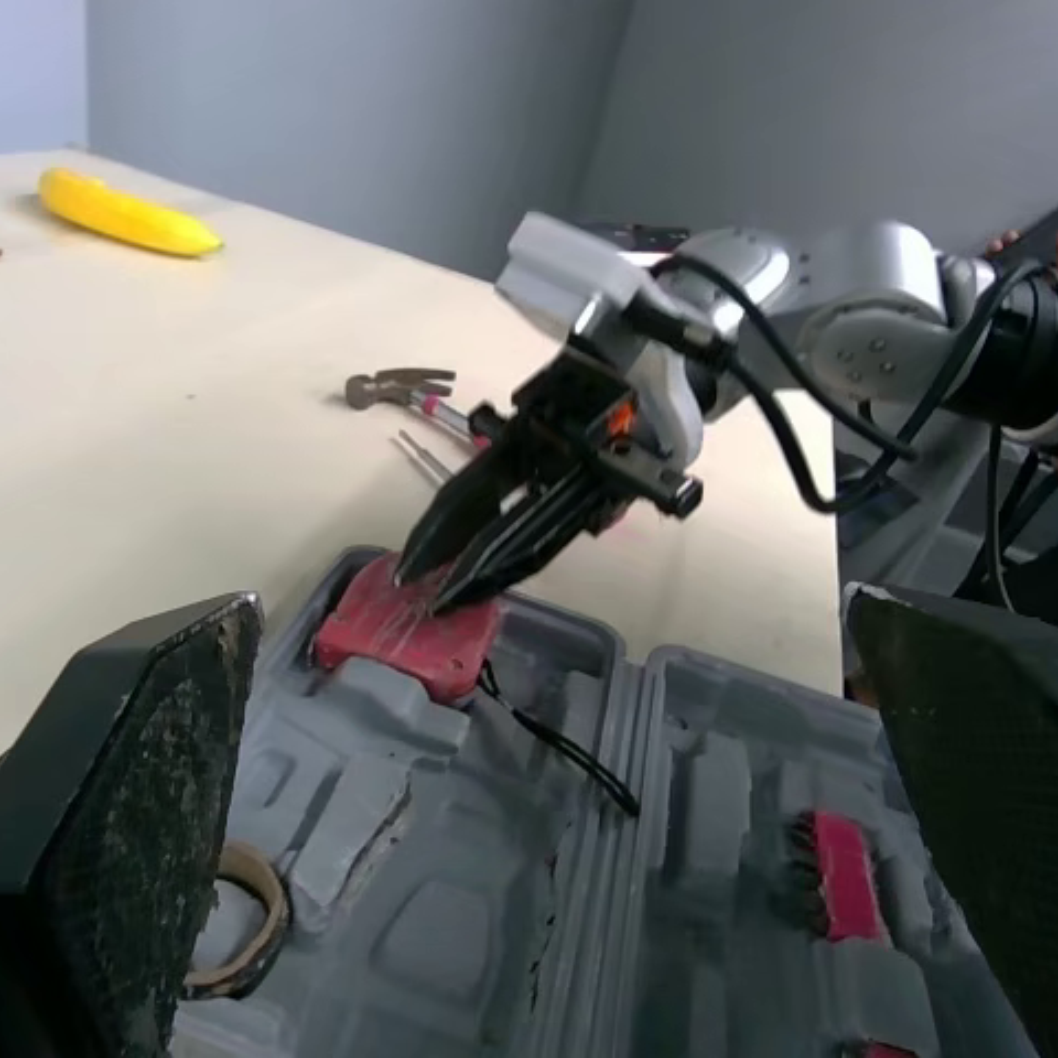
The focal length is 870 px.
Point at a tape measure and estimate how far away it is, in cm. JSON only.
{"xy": [397, 631], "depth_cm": 30.4}
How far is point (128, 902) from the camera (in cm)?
6.5
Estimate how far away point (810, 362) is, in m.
0.328
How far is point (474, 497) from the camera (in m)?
0.305
